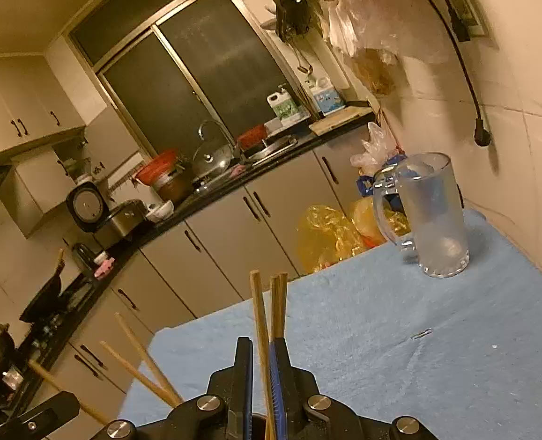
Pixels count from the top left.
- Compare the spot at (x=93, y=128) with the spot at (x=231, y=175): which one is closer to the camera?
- the spot at (x=231, y=175)
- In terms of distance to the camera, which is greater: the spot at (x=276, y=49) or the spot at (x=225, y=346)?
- the spot at (x=276, y=49)
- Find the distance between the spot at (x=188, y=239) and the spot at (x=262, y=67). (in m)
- 1.20 meters
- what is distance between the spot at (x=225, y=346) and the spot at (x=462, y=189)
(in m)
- 0.72 meters
